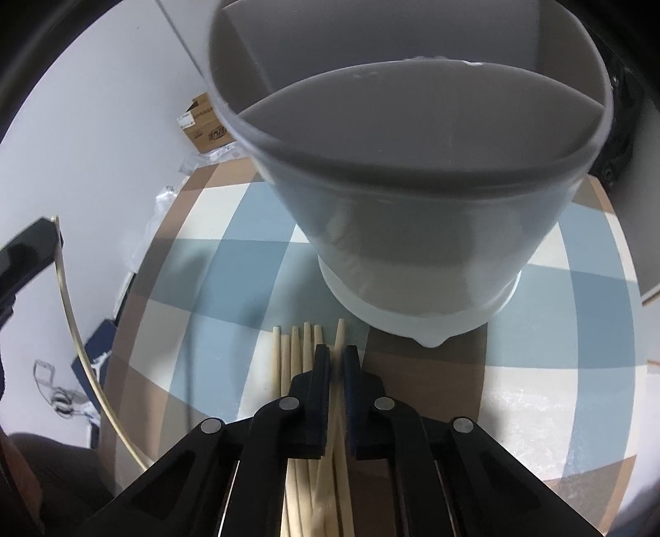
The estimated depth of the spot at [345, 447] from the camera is 10.9cm.
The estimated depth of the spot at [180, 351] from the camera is 15.4cm.
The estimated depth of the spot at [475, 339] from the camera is 11.6cm.
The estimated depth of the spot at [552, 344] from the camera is 10.1cm.
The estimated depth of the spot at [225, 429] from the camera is 6.7cm.
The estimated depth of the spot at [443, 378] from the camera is 11.3cm.
